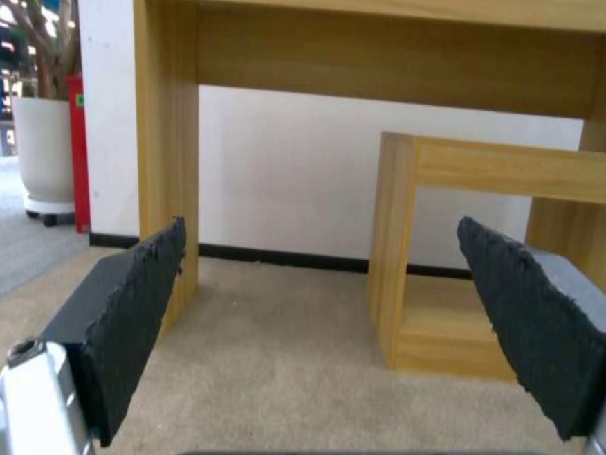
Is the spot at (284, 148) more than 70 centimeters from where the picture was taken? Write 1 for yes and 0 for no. 1
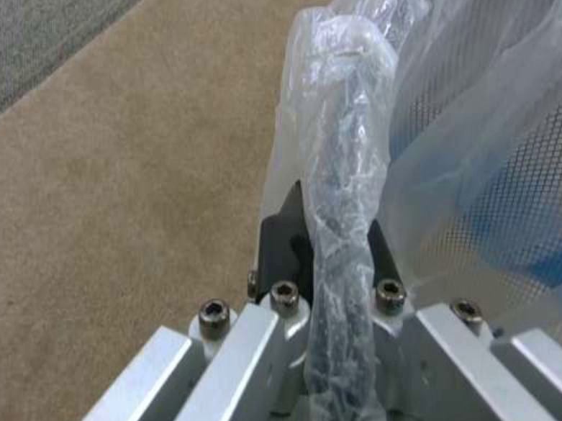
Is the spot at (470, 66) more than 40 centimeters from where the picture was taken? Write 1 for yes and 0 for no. 0
